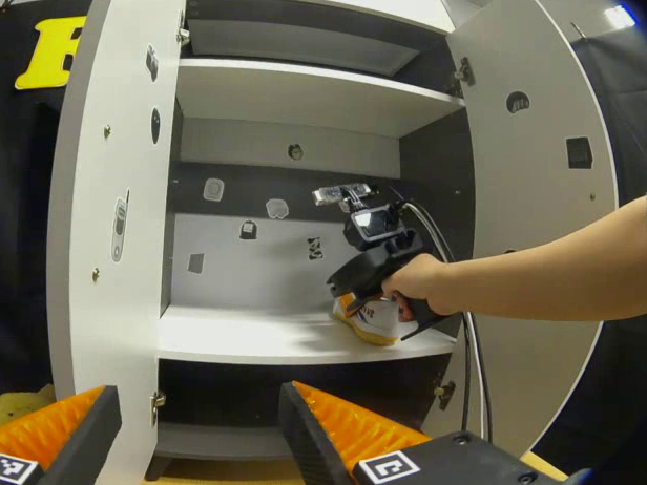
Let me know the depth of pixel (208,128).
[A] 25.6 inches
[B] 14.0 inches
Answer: A
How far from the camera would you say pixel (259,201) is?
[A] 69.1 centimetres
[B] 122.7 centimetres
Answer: A
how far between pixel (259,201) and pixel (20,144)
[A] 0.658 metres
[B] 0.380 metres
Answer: A
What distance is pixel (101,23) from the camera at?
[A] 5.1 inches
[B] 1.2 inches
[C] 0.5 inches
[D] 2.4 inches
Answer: A
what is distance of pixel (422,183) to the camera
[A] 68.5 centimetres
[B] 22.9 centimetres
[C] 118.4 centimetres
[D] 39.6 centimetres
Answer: A
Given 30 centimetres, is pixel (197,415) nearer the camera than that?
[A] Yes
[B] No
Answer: B
